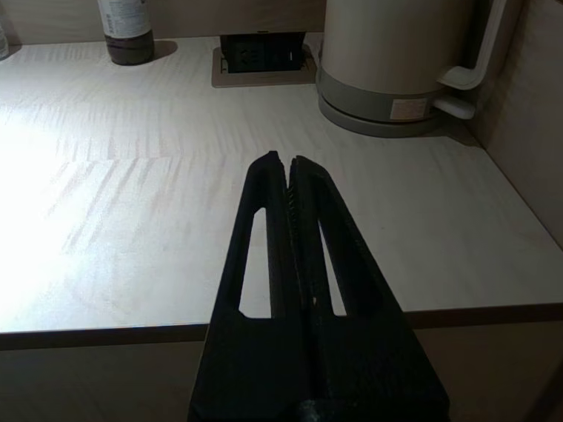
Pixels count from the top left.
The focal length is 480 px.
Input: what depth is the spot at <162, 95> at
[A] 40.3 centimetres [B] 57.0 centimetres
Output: B
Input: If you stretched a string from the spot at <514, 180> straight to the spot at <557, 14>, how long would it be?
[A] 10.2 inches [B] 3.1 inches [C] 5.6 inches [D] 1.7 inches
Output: C
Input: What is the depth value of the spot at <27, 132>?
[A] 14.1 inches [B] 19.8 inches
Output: B
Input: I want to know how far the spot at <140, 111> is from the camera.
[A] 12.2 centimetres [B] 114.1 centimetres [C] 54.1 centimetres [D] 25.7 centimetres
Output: C
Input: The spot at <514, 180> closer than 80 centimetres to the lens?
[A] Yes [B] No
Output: A
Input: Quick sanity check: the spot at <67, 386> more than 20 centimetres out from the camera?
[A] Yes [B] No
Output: A
